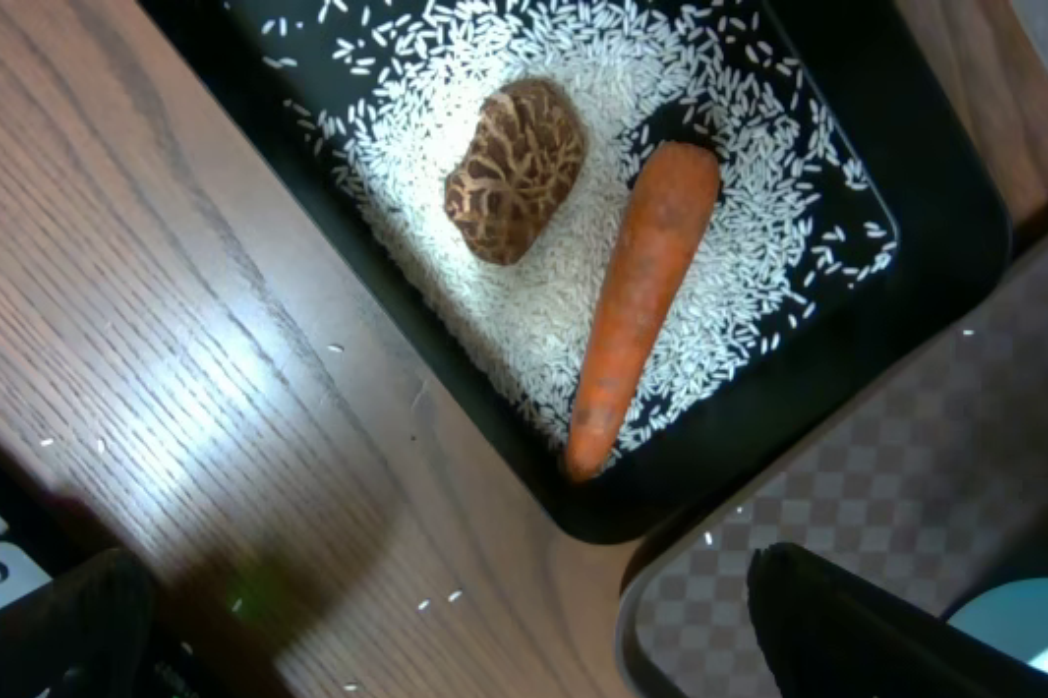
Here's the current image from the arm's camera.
<question>What's the end-to-end length of the carrot located at (679, 179)?
(1) 13.4 centimeters (2) 21.9 centimeters</question>
<answer>(1) 13.4 centimeters</answer>
<question>Would you mind estimating how wide the carrot located at (679, 179) is?
(1) 2.4 centimeters (2) 1.2 centimeters</question>
<answer>(1) 2.4 centimeters</answer>
<question>Find the depth of the black tray located at (850, 40).
(1) 21.8 centimeters (2) 5.0 centimeters (3) 10.4 centimeters (4) 45.7 centimeters</question>
<answer>(1) 21.8 centimeters</answer>
